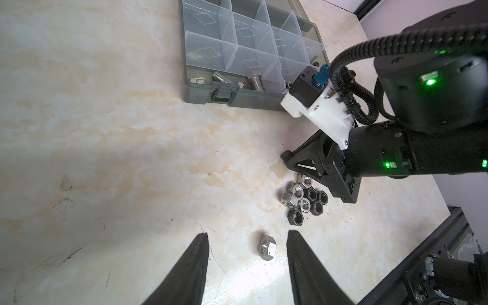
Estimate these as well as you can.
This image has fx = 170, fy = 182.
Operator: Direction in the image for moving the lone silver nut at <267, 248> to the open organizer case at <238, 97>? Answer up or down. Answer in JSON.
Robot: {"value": "up"}
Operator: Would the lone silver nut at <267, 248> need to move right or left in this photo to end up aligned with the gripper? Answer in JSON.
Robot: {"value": "left"}
